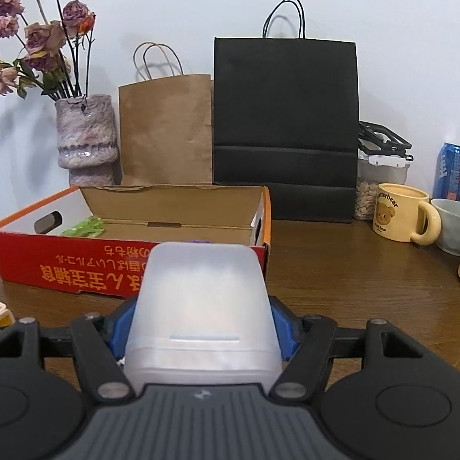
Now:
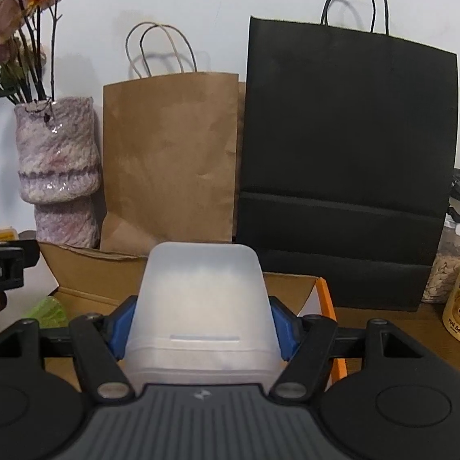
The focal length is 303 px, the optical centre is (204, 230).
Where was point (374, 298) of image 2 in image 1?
[314, 213]
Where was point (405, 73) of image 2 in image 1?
[315, 62]
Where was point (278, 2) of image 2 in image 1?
[236, 23]
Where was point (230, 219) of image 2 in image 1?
[210, 168]
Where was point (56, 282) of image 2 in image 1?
[92, 213]
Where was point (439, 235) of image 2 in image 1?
[356, 165]
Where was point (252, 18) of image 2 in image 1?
[216, 38]
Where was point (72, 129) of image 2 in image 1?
[100, 115]
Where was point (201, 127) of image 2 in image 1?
[187, 110]
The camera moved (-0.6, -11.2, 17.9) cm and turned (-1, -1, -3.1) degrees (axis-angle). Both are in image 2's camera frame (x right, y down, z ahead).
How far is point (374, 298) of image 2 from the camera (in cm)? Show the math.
Same point in image 1: (314, 213)
Lens distortion: too large to triangulate
Depth by eye ≈ 32.3 cm
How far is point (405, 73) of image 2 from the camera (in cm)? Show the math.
Same point in image 1: (315, 62)
Lens distortion: too large to triangulate
Depth by eye ≈ 23.7 cm
